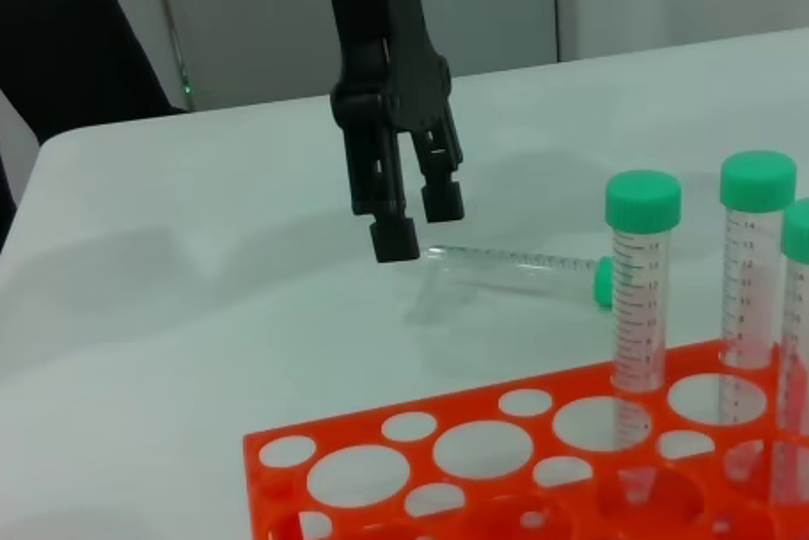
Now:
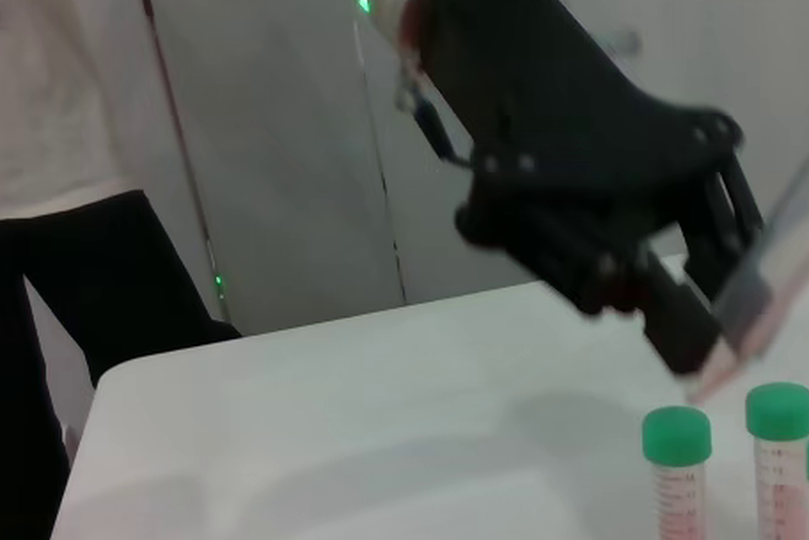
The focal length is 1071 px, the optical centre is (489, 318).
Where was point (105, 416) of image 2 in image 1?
[44, 180]
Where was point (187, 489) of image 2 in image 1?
[127, 257]
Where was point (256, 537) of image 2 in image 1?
[198, 308]
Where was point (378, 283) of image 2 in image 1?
hidden
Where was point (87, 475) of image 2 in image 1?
[23, 238]
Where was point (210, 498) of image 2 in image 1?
[151, 267]
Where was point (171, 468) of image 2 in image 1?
[112, 235]
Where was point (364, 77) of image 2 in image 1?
out of view
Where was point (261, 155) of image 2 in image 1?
out of view
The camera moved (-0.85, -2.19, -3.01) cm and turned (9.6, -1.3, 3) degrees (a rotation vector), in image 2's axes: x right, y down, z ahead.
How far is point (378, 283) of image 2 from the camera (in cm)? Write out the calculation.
Match in image 1: hidden, so can't triangulate
Estimated depth ≈ 221.1 cm
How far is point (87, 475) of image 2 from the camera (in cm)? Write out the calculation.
Match in image 1: (23, 238)
Lens distortion: small
Corrected for the turn = (23, 238) rotated by (-9.6, 1.3, -3) degrees = (51, 442)
Parallax in x = 51 - 87 = -36 px
Pixels from centre = 51 - 489 = -438 px
Depth = (focal length * move right - pixels from centre * move ahead) / parallax = (1071 * (-0.85) - (-438) * (-3.01)) / (-36) = (-910.35 - 1318.38) / (-36) = -2228.73 / (-36) = 61.9 cm
